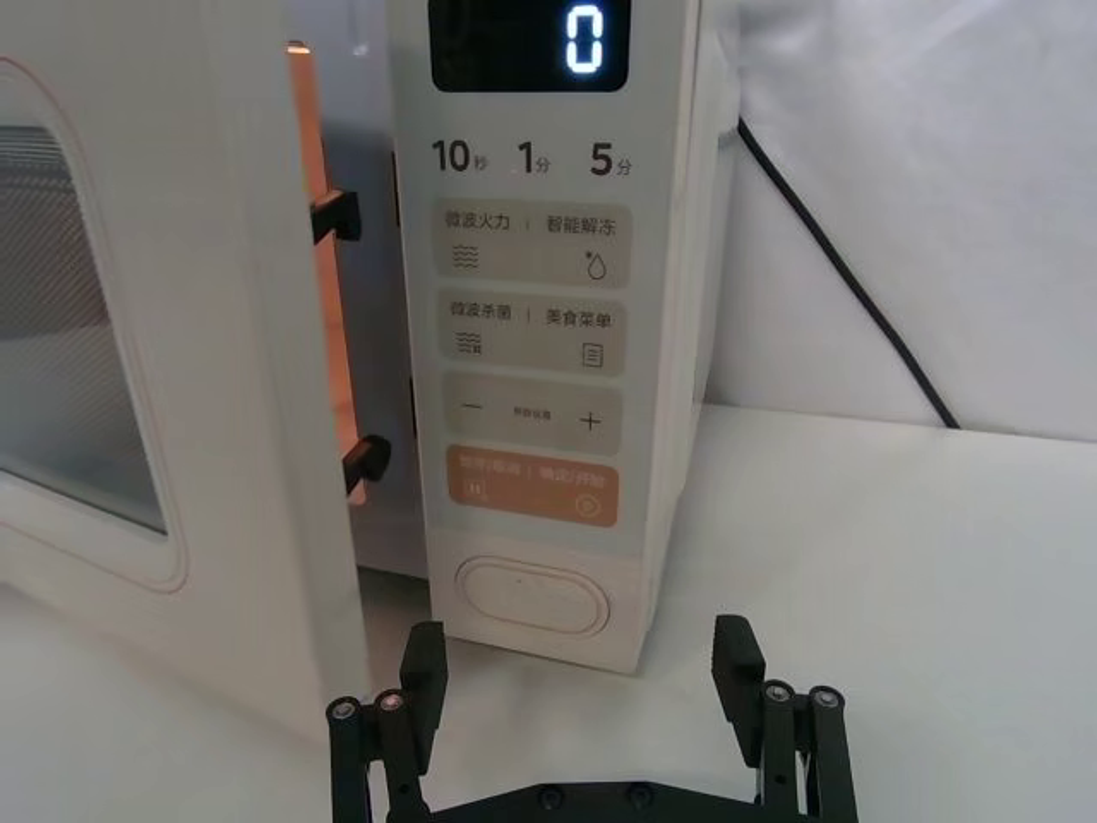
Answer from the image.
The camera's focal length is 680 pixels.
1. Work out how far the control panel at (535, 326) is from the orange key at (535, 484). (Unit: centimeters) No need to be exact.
Roughly 5cm.
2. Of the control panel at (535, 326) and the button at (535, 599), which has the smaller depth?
The control panel.
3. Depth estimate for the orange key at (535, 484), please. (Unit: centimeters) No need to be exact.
Looks like 22cm.
